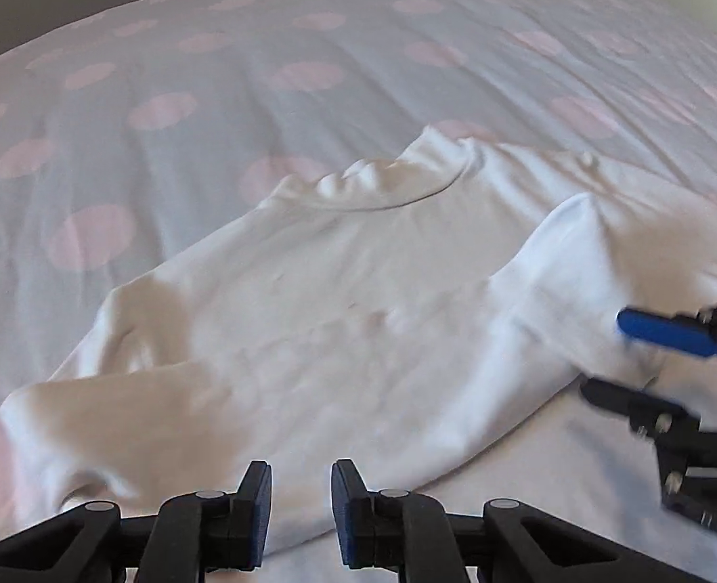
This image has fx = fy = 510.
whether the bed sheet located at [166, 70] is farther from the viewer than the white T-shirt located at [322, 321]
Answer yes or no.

Yes.

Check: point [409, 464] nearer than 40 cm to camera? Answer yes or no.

Yes.

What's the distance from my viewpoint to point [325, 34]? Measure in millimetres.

The camera is 576 mm from point [325, 34].

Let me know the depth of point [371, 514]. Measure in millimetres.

102 mm.

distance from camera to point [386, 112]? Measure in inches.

Approximately 17.5 in.

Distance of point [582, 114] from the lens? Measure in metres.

Around 0.457 m.

